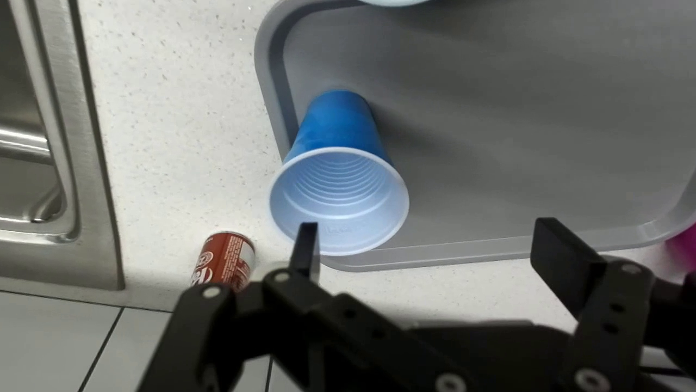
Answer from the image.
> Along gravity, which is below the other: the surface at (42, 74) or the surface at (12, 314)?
surface at (42, 74)
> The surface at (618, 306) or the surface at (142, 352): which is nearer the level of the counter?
surface at (142, 352)
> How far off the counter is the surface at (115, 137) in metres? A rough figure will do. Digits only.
0.00
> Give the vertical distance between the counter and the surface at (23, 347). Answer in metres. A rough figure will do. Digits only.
0.07
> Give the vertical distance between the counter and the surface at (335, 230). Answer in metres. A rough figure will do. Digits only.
0.10
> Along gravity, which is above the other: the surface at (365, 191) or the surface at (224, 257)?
surface at (365, 191)
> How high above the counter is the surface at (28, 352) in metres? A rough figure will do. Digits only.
0.07
